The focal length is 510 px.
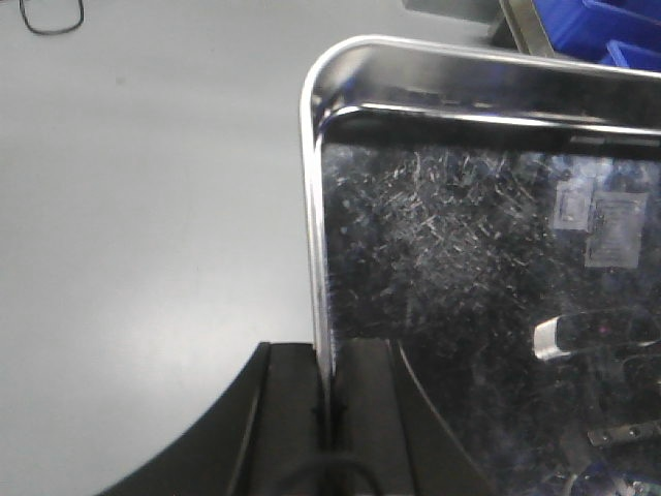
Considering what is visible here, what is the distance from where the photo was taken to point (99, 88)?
1453 mm

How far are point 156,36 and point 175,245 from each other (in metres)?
0.920

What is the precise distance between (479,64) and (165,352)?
109.6 cm

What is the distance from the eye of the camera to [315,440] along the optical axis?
9.4 centimetres

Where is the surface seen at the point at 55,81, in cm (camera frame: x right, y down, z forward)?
(-77.9, -42.7, 152.4)

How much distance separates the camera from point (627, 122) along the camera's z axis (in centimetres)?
24.9

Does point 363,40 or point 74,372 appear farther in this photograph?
point 74,372

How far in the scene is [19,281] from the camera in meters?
1.198

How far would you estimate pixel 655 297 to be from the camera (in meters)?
0.235

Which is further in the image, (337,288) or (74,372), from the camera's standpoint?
(74,372)

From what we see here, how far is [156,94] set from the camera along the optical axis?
4.595ft

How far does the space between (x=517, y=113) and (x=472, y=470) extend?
0.624ft

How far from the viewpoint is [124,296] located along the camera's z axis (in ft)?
3.735

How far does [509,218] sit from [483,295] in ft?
0.118

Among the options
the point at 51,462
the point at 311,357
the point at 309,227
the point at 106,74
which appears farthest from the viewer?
the point at 106,74

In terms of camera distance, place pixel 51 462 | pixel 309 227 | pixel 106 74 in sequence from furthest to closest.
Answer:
pixel 106 74 → pixel 51 462 → pixel 309 227

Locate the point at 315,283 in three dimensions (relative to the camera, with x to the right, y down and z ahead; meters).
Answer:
(-0.001, 0.018, 0.160)

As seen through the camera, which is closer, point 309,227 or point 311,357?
point 311,357

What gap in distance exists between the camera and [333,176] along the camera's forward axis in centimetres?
18.9

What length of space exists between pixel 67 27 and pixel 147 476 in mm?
1899

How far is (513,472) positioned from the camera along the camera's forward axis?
0.634ft

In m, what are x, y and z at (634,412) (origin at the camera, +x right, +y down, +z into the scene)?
(0.139, 0.082, 0.225)

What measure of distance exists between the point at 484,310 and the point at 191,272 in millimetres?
1048
